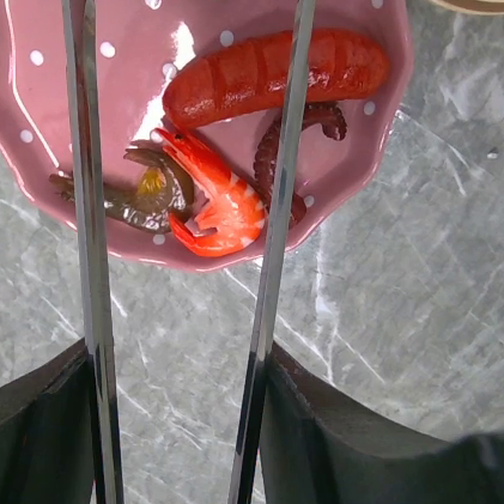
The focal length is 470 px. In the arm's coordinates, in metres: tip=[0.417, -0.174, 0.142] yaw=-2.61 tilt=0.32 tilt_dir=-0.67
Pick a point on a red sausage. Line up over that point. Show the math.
Red sausage: pixel (241, 79)
Spot straight below the gripper: (216, 205)
Gap right in the image ≈ 0.011 m
Gap up in the image ≈ 0.063 m
Image right, in the arm's axes = (cos(yaw), sin(yaw)) = (cos(-2.61), sin(-2.61)) = (-0.862, -0.507)
Image up, in the arm's axes = (-sin(yaw), cos(yaw)) = (0.507, -0.862)
Move = gap right * image right + gap up * image up = 0.011 * (-0.862, -0.507) + 0.063 * (0.507, -0.862) = (0.022, -0.060) m
New position = tip + move = (0.417, -0.174) + (0.022, -0.060) = (0.439, -0.234) m
Distance to move = sqrt(0.022^2 + (-0.060)^2) = 0.064 m
Already lined up (within 0.02 m)? 0.064 >= 0.02, so no
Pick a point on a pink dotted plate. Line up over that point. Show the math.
Pink dotted plate: pixel (152, 34)
Spot straight below the gripper: (216, 205)
Gap right in the image ≈ -0.030 m
Gap up in the image ≈ 0.077 m
Image right, in the arm's axes = (cos(yaw), sin(yaw)) = (cos(-2.61), sin(-2.61)) = (-0.862, -0.507)
Image up, in the arm's axes = (-sin(yaw), cos(yaw)) = (0.507, -0.862)
Move = gap right * image right + gap up * image up = -0.030 * (-0.862, -0.507) + 0.077 * (0.507, -0.862) = (0.065, -0.051) m
New position = tip + move = (0.417, -0.174) + (0.065, -0.051) = (0.482, -0.225) m
Distance to move = sqrt(0.065^2 + (-0.051)^2) = 0.083 m
Already lined up (within 0.02 m)? 0.083 >= 0.02, so no
